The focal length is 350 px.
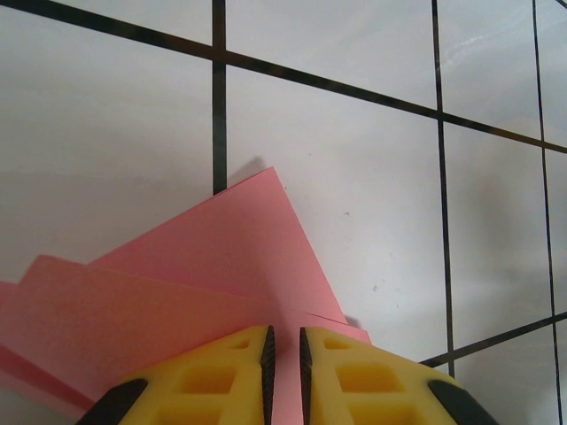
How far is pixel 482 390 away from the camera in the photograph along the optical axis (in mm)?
154

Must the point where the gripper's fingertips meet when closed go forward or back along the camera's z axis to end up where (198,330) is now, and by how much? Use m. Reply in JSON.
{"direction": "back", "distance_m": 0.017}

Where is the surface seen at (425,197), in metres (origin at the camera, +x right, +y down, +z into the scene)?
(0.057, -0.007, 0.139)

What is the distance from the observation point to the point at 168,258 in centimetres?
8.1

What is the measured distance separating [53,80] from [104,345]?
5.6 centimetres

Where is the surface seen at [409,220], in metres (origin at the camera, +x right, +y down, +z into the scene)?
(0.049, 0.002, 0.133)

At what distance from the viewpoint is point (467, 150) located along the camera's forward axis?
0.158 meters

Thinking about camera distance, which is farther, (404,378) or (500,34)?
(500,34)

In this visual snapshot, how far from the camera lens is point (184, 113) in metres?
0.088

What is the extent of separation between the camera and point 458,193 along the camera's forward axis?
5.97 inches

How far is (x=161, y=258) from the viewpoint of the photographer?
0.262 feet

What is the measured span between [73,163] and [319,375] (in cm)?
6.7

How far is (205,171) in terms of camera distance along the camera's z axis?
90 mm

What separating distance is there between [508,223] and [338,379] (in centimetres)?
15.2

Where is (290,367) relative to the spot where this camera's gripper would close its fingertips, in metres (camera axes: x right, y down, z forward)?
(0.001, 0.009, 0.005)

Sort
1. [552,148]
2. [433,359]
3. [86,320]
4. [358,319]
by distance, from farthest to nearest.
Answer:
[552,148], [433,359], [358,319], [86,320]

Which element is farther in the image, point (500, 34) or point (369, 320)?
point (500, 34)

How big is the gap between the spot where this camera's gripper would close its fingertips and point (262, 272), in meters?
0.020

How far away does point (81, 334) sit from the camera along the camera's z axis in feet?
0.207

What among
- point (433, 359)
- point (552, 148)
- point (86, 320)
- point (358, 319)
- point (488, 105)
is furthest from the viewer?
point (552, 148)

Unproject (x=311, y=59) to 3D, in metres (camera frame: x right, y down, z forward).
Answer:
(0.009, -0.050, 0.112)

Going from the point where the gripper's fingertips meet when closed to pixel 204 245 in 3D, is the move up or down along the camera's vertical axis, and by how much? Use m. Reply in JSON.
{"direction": "up", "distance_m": 0.027}

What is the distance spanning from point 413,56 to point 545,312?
0.519 feet

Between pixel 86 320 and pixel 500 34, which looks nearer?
pixel 86 320

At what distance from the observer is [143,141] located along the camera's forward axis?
0.083m

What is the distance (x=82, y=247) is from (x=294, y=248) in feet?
0.170

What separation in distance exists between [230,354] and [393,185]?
3.39 inches
